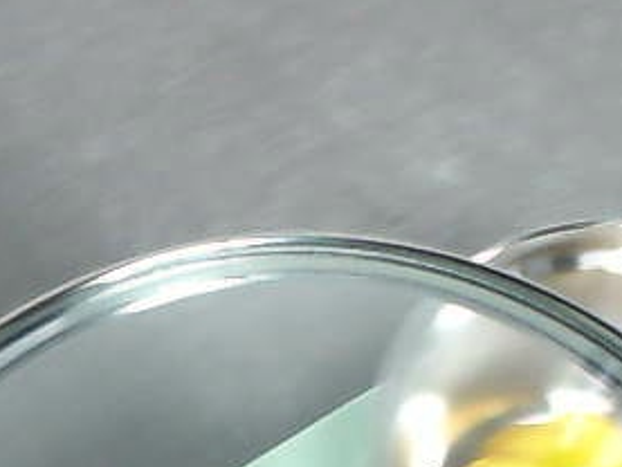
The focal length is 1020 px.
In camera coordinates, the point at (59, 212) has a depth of 49.3 cm.
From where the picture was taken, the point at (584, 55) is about 56.8 cm away.
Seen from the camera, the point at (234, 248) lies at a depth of 18.0 cm.
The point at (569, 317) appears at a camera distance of 16.9 cm.
